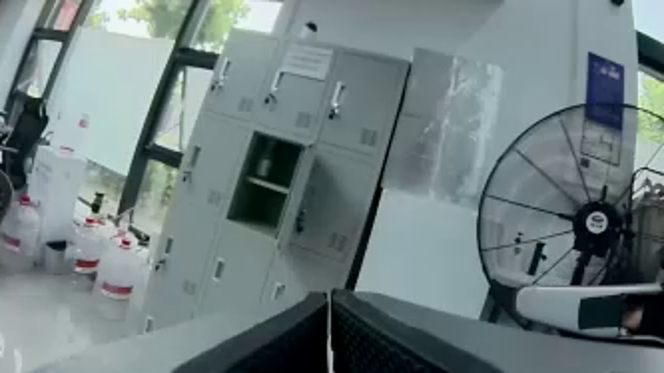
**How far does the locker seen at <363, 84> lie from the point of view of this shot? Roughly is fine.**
1.3 meters.

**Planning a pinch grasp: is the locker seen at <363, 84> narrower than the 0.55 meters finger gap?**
Yep.

